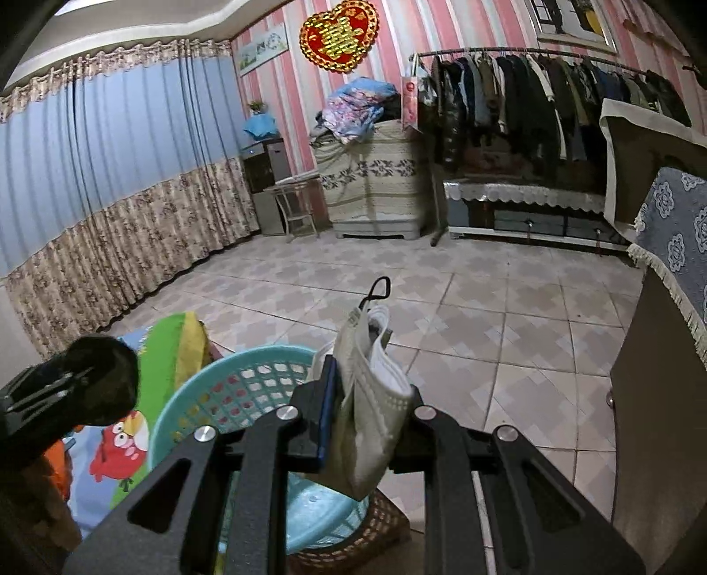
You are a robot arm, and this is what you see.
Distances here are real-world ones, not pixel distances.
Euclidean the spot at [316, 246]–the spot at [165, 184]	1.65 meters
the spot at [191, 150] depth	2.14 meters
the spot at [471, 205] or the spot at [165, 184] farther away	the spot at [165, 184]
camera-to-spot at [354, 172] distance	1.85 meters
